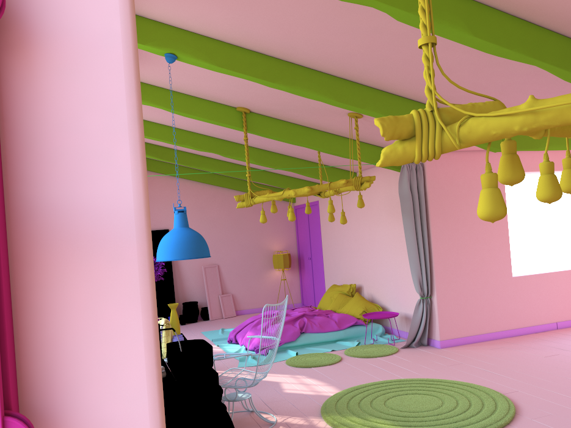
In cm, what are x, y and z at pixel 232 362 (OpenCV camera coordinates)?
(-79, 224, 809)

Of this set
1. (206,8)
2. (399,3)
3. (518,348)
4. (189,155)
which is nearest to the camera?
(399,3)

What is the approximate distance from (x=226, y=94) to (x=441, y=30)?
144 inches

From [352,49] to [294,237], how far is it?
350 inches

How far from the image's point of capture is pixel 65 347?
789 mm

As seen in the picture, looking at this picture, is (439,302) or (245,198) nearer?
(245,198)

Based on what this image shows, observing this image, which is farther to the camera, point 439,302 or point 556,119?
point 439,302

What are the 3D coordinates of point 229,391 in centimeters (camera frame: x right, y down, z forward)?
(-68, 217, 656)

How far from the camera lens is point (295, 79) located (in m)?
5.66

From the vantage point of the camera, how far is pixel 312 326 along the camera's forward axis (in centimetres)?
897

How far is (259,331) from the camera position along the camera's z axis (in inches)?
355

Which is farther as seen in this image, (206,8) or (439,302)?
(439,302)

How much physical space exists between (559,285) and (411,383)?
13.3 ft

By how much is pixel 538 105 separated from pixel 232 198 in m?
11.7

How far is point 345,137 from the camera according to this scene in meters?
8.02

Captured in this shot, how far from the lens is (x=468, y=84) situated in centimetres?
541

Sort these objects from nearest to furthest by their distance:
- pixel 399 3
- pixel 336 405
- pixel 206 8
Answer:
pixel 399 3
pixel 206 8
pixel 336 405

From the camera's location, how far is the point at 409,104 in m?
6.07

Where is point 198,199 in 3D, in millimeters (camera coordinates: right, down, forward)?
(-2075, -348, 13019)

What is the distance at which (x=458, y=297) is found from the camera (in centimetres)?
809

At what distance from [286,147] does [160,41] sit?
167 inches

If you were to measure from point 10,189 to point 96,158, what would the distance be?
0.41ft

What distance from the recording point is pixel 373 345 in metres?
8.35
